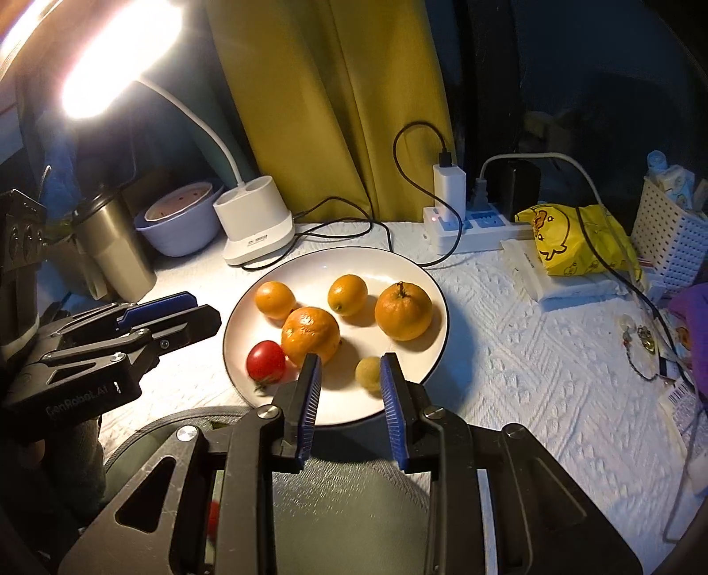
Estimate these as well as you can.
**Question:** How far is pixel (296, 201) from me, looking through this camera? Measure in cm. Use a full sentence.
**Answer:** Pixel (296, 201) is at a depth of 37.4 cm.

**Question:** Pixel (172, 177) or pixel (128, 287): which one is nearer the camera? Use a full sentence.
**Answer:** Pixel (172, 177) and pixel (128, 287) differ in depth, and the closer of them is pixel (128, 287).

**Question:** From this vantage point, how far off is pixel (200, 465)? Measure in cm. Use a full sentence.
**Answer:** The camera is separated from pixel (200, 465) by 5.6 cm.

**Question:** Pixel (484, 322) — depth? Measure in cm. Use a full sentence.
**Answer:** The camera is separated from pixel (484, 322) by 21.0 cm.

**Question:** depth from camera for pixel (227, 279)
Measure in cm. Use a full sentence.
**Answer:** The camera depth at pixel (227, 279) is 31.2 cm.

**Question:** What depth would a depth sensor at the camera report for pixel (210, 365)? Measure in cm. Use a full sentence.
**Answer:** Pixel (210, 365) has a depth from the camera of 21.8 cm.

